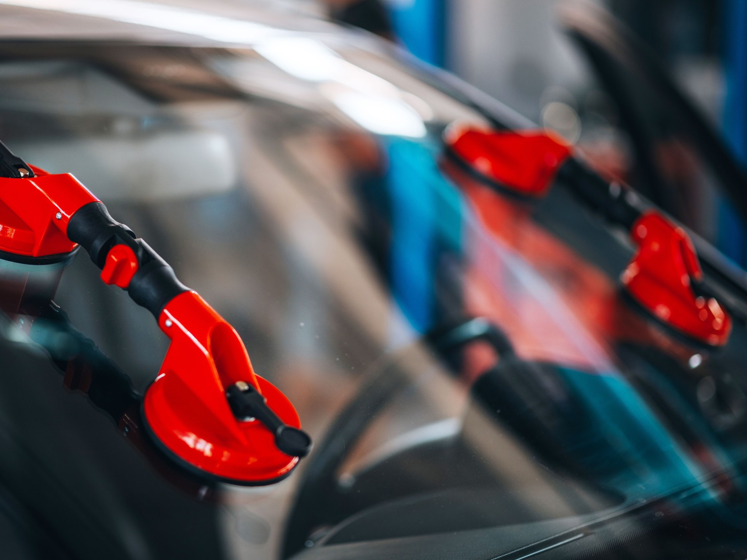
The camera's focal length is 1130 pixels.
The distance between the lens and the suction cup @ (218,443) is 32 inches.
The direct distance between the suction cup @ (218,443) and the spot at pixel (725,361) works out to 23 inches.
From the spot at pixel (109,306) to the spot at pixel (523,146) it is 23 inches.
